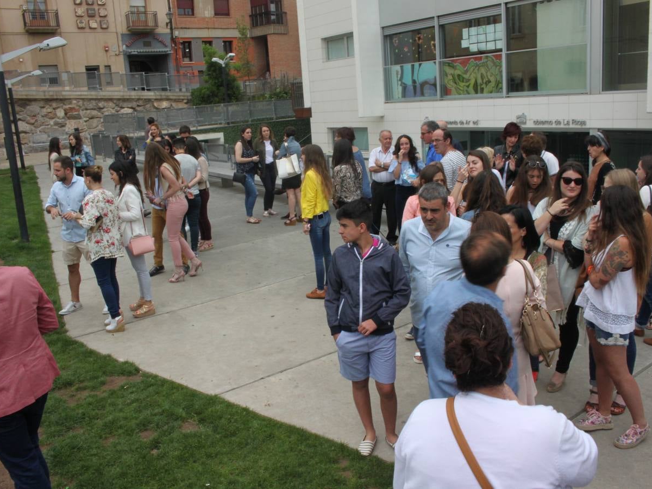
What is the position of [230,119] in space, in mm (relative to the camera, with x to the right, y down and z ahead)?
(-4724, -6173, 30904)

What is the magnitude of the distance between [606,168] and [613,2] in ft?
24.4

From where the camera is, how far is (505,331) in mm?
2176

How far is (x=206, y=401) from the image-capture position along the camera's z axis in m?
5.07

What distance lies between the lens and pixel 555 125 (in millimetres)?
13293

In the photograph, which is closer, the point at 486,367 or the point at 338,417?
the point at 486,367

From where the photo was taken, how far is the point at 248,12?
52490 mm

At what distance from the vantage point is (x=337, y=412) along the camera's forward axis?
15.9ft

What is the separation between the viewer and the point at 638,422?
407 cm

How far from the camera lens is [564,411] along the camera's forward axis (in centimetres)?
463

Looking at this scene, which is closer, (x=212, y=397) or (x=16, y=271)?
(x=16, y=271)

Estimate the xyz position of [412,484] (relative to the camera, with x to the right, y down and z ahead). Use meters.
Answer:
(0.28, 0.78, 2.04)

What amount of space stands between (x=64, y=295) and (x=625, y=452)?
6912 mm

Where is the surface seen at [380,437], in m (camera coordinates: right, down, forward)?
(0.39, 1.37, 4.43)

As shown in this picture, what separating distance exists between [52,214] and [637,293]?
5989 mm

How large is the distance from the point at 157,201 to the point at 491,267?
620 cm

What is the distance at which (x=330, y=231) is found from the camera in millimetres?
10578

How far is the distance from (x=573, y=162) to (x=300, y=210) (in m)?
7.64

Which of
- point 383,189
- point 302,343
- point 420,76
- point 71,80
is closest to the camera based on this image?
point 302,343

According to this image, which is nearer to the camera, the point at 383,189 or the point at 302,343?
the point at 302,343

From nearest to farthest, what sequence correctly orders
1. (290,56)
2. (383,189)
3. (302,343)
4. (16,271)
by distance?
1. (16,271)
2. (302,343)
3. (383,189)
4. (290,56)

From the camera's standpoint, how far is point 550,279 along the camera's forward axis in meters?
4.08

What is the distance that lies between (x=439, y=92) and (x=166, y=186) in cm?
999
